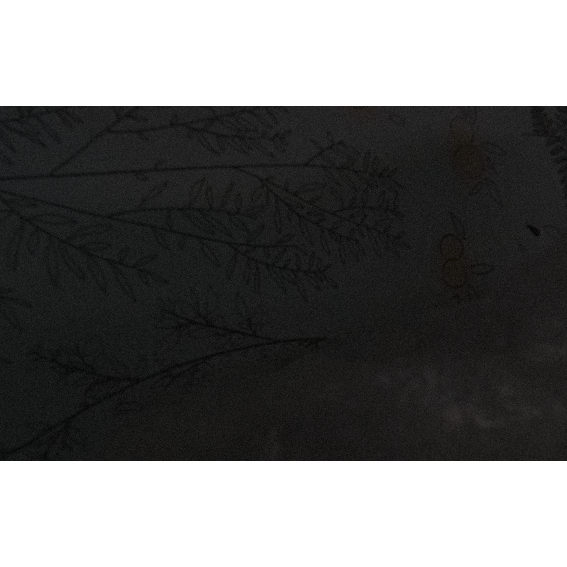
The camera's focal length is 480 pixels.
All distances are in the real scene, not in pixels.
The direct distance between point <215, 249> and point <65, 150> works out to 0.038 meters.
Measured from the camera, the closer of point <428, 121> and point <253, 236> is point <253, 236>.
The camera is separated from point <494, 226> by 0.155 meters.
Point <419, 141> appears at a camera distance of 0.151 meters.
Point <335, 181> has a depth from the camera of 0.139 meters.
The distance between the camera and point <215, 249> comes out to 0.124 meters.
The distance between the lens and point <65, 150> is 0.118 meters.
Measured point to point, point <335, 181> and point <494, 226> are 0.058 meters apart.
